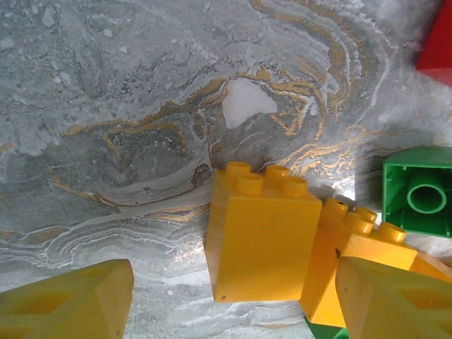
Should a stitched panorama frame go on the left or right edge to reveal more space on the smooth yellow-orange brick at (x=346, y=234)'s side of the gripper?
Answer: right
Would the left-right distance between the yellow-orange plastic brick at (x=264, y=217) and the smooth yellow-orange brick at (x=346, y=234) start shrinking if the yellow-orange plastic brick at (x=264, y=217) rolled toward the left of the picture?
Answer: no
